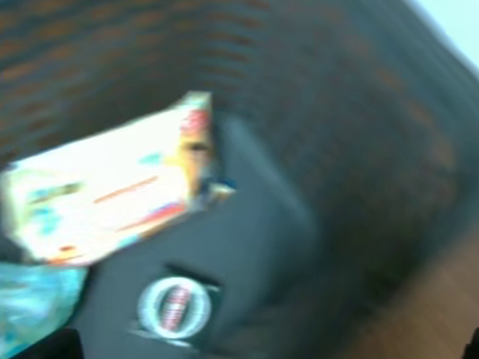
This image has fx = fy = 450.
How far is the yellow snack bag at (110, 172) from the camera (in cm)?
41.0
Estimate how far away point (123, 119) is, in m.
0.444
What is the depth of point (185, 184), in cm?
42.0
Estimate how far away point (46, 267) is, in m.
0.392
